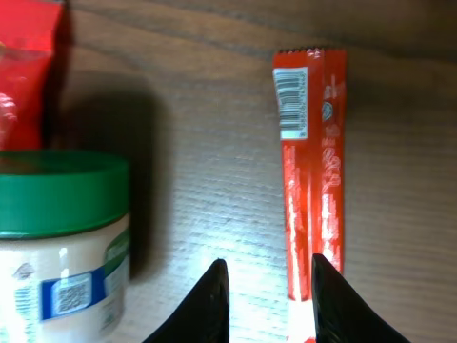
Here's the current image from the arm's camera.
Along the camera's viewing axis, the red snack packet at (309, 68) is 14.3 centimetres out.
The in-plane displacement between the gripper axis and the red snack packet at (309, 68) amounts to 2.2 centimetres to the right and 5.5 centimetres up.
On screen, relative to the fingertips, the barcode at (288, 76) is higher.
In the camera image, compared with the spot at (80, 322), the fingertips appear higher.
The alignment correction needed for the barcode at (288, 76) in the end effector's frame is 1.2 centimetres to the right and 5.1 centimetres up.
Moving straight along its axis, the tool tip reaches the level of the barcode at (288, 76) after 7.8 centimetres.
